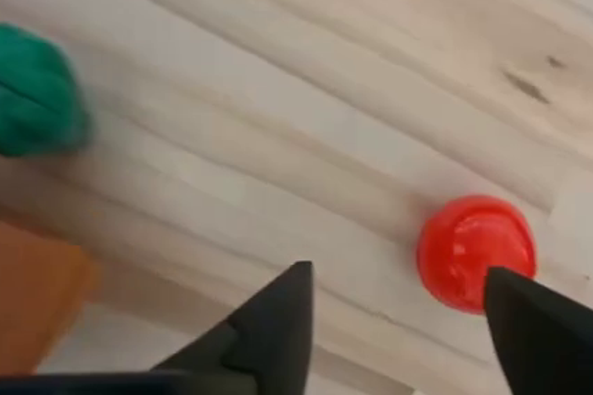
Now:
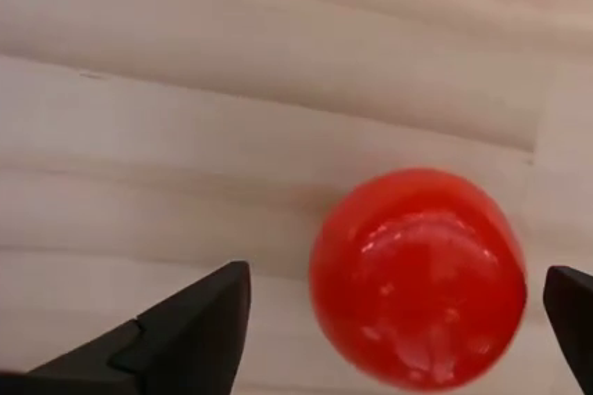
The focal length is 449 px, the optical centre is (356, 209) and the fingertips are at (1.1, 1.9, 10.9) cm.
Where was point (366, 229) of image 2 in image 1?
[459, 220]
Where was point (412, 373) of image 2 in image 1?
[466, 296]
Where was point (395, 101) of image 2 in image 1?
[478, 159]
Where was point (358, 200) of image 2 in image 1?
[455, 204]
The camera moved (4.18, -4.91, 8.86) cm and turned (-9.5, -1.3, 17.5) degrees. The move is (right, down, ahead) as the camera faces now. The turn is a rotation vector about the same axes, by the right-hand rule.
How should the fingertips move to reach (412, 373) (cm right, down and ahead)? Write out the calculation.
In image 1: (466, 296)
Lens distortion: small
Without the rotation = (466, 296) rotated by (9.5, 1.3, -17.5) degrees = (485, 184)
Disparity in y = 184 - 373 = -189 px
Pixels from centre = 184 - 209 = -25 px
Depth = (focal length × move down - pixels from centre × move ahead) / disparity = (449 × (-4.91) - (-25) × 8.86) / (-189) = (-2204.59 - (-221.5)) / (-189) = -1983.09 / (-189) = 10.5 cm
Right of the camera = (x - centre x) × depth / focal length = (412 - 356) × 10.5 / 449 = 1.3 cm
Down from the camera = (y - centre y) × depth / focal length = (373 - 209) × 10.5 / 449 = 3.8 cm
Offset = (right, down, depth) - fingertips = (1.3, 3.8, 10.5) - (1.1, 1.9, 10.9) = (0.2, 1.9, -0.4) cm
Between the fingers? maybe
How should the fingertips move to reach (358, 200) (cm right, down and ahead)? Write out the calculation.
In image 1: (455, 204)
Lens distortion: small
Without the rotation = (455, 204) rotated by (9.5, 1.3, -17.5) degrees = (450, 97)
Disparity in y = 97 - 200 = -103 px
Pixels from centre = 97 - 209 = -112 px
Depth = (focal length × move down - pixels from centre × move ahead) / disparity = (449 × (-4.91) - (-112) × 8.86) / (-103) = (-2204.59 - (-992.32)) / (-103) = -1212.27 / (-103) = 11.8 cm
Right of the camera = (x - centre x) × depth / focal length = (358 - 356) × 11.8 / 449 = 0.1 cm
Down from the camera = (y - centre y) × depth / focal length = (200 - 209) × 11.8 / 449 = -0.2 cm
Offset = (right, down, depth) - fingertips = (0.1, -0.2, 11.8) - (1.1, 1.9, 10.9) = (-1.0, -2.1, 0.9) cm
Between the fingers? maybe
